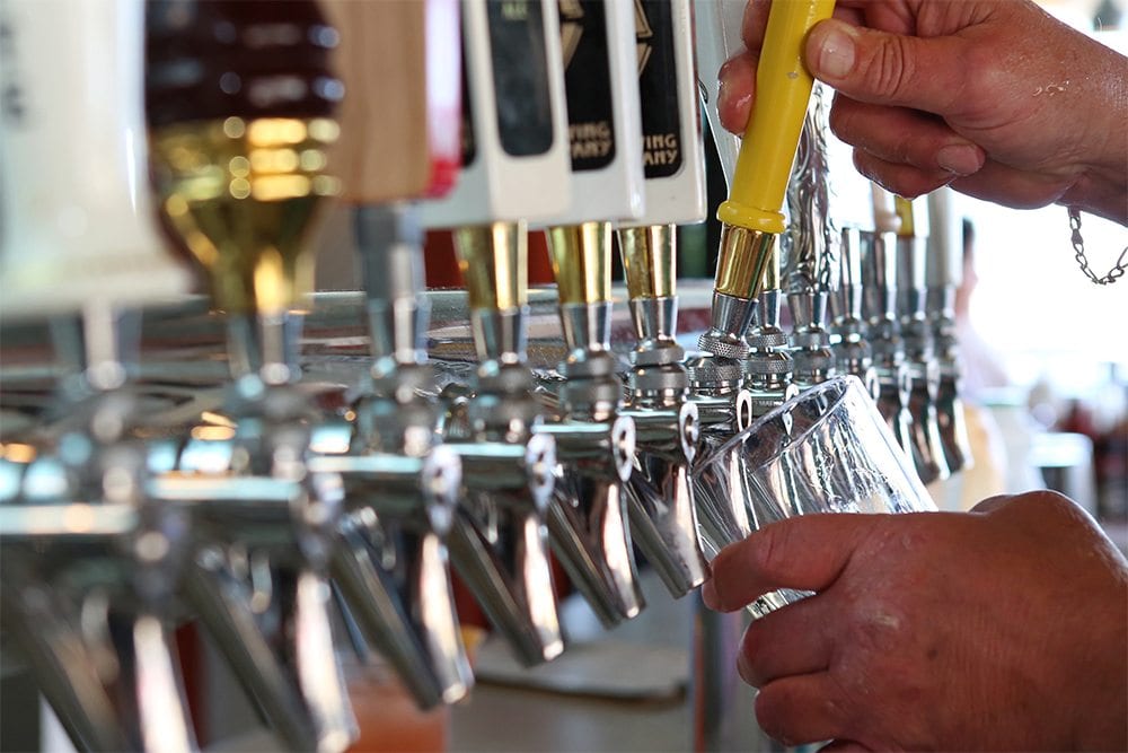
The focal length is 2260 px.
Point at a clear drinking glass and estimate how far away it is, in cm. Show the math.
Pixel: (804, 469)
Opposite edges: (698, 507), (895, 439)
Size in the image = sqrt((895 - 698)**2 + (507 - 439)**2) = 208 px
Real size ~ 8.8 cm
Depth = focal length * real size / size in the image = 2260 * 8.8 / 208 = 95.6 cm
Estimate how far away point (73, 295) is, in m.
0.641
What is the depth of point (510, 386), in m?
0.783
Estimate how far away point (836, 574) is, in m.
0.972
